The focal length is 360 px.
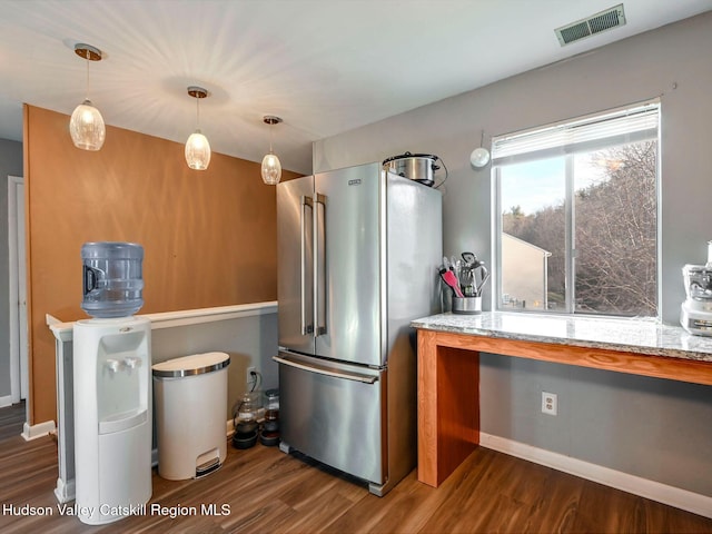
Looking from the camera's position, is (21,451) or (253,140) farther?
(253,140)

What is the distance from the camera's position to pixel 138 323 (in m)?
1.91

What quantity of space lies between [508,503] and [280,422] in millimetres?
1458

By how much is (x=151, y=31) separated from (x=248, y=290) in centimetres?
282

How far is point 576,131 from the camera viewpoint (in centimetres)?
222

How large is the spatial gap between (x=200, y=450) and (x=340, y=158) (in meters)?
2.62

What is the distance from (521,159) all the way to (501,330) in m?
1.29

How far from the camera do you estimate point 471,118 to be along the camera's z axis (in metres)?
2.59

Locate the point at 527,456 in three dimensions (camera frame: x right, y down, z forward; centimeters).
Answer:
(110, 121, 230)

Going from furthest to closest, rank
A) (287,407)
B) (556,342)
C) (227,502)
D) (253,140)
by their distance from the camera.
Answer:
(253,140) → (287,407) → (227,502) → (556,342)

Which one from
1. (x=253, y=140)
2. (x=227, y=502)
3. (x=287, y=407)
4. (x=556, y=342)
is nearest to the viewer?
(x=556, y=342)

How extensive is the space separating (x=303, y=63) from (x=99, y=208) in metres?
2.16

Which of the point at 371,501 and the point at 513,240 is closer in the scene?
the point at 371,501

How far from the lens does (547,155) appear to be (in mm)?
2348

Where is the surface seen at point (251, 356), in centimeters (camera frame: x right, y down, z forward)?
(-82, 71, 285)

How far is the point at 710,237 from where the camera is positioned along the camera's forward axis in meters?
1.77

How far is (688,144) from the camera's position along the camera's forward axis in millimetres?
1836

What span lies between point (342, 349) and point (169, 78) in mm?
2081

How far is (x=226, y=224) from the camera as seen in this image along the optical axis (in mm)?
4000

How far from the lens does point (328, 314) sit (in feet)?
7.11

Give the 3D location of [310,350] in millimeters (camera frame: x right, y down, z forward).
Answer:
(-283, 528, 2260)

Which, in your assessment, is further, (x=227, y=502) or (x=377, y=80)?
(x=377, y=80)

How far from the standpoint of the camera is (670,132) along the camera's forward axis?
188cm
